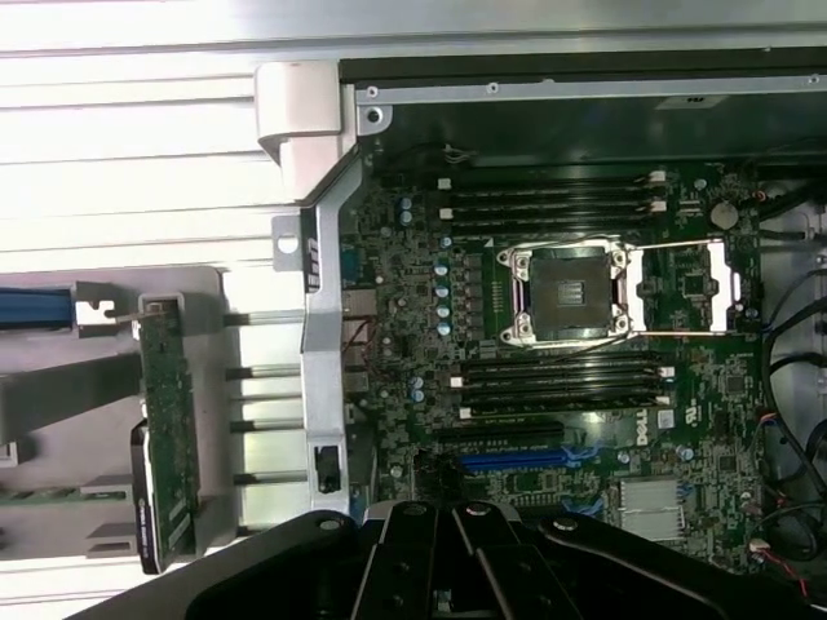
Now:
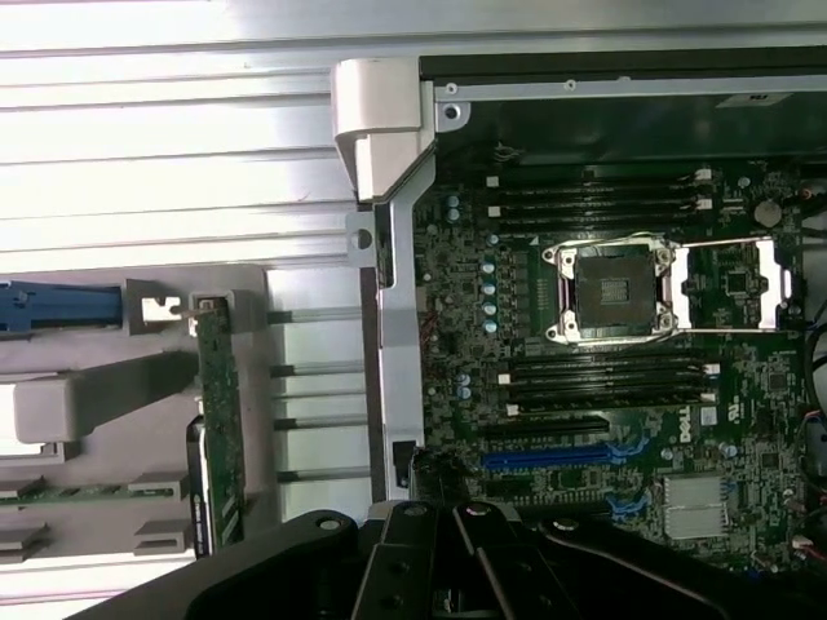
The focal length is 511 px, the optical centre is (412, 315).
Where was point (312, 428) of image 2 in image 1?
[269, 430]
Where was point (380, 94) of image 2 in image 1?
[300, 98]
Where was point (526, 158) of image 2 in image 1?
[480, 159]
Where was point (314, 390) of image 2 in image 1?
[273, 393]
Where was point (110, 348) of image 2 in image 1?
[65, 350]
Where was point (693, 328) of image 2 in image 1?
[649, 331]
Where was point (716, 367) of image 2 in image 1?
[670, 370]
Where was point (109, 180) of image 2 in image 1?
[64, 182]
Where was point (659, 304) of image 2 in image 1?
[615, 306]
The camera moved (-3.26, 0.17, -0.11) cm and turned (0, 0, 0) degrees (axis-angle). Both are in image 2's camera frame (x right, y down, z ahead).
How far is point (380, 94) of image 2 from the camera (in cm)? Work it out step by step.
In image 1: (300, 98)
Lens distortion: small
With the camera's turn undone = (300, 98) rotated by (0, 0, 0) degrees = (300, 98)
Disparity in x = 300 - 380 = -80 px
Pixels from centre = 300 - 412 = -112 px
Depth = (focal length * move right - pixels from centre * move ahead) / disparity = (511 * (-3.26) - (-112) * (-0.11)) / (-80) = (-1665.86 - 12.32) / (-80) = -1678.18 / (-80) = 21.0 cm
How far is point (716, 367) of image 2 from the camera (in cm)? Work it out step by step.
In image 1: (670, 370)
Lens distortion: small
With the camera's turn undone = (670, 370) rotated by (0, 0, 0) degrees = (670, 370)
Disparity in x = 670 - 716 = -46 px
Pixels from centre = 670 - 412 = 258 px
Depth = (focal length * move right - pixels from centre * move ahead) / disparity = (511 * (-3.26) - 258 * (-0.11)) / (-46) = (-1665.86 - (-28.38)) / (-46) = -1637.48 / (-46) = 35.6 cm
